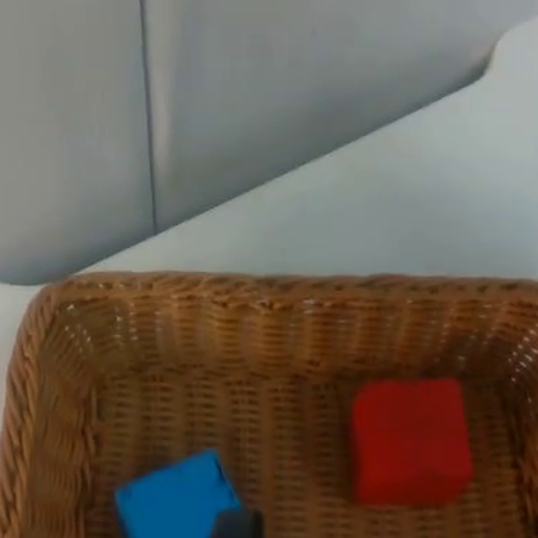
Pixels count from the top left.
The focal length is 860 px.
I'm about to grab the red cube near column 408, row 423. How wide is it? 0.053 metres
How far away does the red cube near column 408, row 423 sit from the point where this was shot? 0.406 metres
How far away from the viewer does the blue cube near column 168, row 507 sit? 0.381 metres
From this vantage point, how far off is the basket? 0.467 metres
